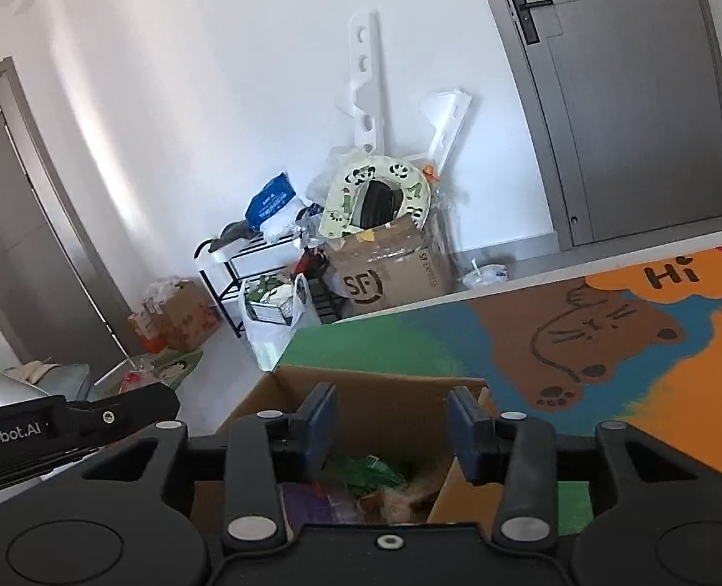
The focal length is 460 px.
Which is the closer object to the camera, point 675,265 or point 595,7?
point 675,265

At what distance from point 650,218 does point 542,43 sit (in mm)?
855

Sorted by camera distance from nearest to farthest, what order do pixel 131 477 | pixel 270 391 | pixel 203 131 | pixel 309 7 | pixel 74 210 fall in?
pixel 131 477 → pixel 270 391 → pixel 309 7 → pixel 203 131 → pixel 74 210

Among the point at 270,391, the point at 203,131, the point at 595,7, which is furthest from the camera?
the point at 203,131

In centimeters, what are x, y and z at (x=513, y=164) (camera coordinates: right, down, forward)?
(59.9, -50.8, 172.2)

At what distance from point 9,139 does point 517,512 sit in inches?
116.32

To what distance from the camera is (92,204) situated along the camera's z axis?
2334 mm

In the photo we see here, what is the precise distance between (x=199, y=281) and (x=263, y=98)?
3.604 ft

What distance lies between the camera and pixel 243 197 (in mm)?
2132

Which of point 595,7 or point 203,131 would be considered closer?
point 595,7

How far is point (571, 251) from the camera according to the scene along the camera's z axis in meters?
1.820

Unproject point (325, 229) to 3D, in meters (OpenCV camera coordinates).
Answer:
(-0.131, -0.233, 1.697)

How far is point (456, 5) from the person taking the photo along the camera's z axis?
4.757 feet

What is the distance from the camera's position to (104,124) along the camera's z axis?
6.923 ft

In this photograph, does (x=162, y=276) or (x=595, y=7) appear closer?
(x=595, y=7)

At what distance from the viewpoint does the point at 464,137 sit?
171.7 cm

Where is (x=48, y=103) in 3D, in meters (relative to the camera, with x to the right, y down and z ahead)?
(-1.817, -1.065, 2.061)

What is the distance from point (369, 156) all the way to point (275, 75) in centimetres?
64.4

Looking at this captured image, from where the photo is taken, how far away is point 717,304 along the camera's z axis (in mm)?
312

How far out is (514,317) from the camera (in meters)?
0.428

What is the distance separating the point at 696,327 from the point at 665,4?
165.2 centimetres

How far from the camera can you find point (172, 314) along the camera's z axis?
231.8cm

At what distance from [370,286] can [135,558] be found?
1.756 metres
